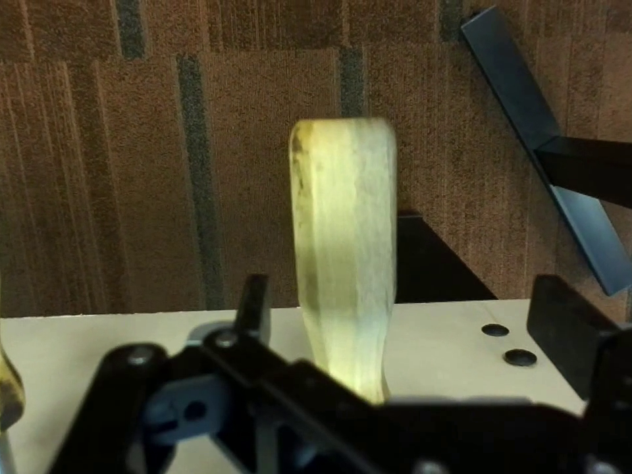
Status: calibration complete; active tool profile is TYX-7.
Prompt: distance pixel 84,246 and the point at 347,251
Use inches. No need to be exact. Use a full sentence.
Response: Going straight from pixel 84,246 to the point at 347,251 covers 41 inches.

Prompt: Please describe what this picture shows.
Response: A pale yellow, wooden-looking piece stands upright between the black parts of a gripper, with a white surface beneath and a brown striped carpet beyond.

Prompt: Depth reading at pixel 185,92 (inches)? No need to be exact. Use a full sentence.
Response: From the viewpoint of this photo, pixel 185,92 is 38 inches away.

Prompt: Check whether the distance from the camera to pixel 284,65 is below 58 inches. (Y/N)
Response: Y

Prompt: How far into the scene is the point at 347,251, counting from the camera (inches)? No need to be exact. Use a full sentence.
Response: From the lens, the point at 347,251 is about 6 inches away.

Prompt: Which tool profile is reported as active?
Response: TYX-7

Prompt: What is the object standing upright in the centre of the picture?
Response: A pale yellow, wooden-looking piece

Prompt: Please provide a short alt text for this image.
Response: A gripper's view of a pale, elongated object above a white tabletop and patterned carpet.

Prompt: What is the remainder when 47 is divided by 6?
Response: The remainder is 5.

